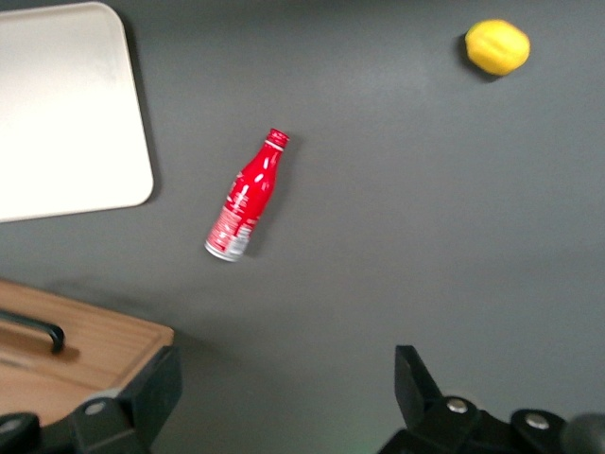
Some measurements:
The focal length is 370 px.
Query: To keep a tool well away from the yellow lemon, on which side of the coke bottle seen at (246,197) should it wait, left or right in the image?
[a] right [b] left
Result: b
Query: Rotate the picture 90 degrees clockwise: which edge, bottom or top, is the yellow lemon now closer to?
[a] bottom [b] top
Result: a
Query: Suppose the image is mirrored top-to-bottom; is the yellow lemon then positioned lower in it than the coke bottle seen at (246,197)?
[a] no [b] yes
Result: b
Query: If detections are sorted by top-left-origin y in ascending order, which comes first, the coke bottle seen at (246,197) or the yellow lemon?
[a] the coke bottle [b] the yellow lemon
Result: b
